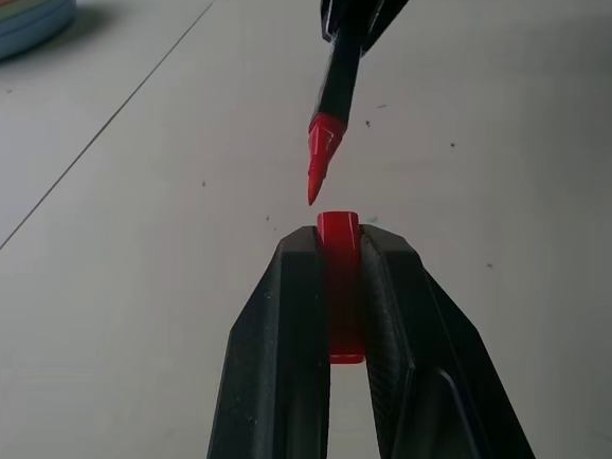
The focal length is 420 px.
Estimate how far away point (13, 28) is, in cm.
39.3
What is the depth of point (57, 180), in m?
0.259
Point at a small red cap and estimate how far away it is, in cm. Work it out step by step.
Pixel: (339, 235)
Edge pixels: (337, 212), (344, 363)
Size in the image = sqrt((344 - 337)^2 + (363 - 212)^2) = 151 px
Actual size: about 3.3 cm
Distance from the camera = focal length * actual size / size in the image = 420 * 3.3 / 151 = 9.2 cm
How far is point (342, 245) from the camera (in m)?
0.091
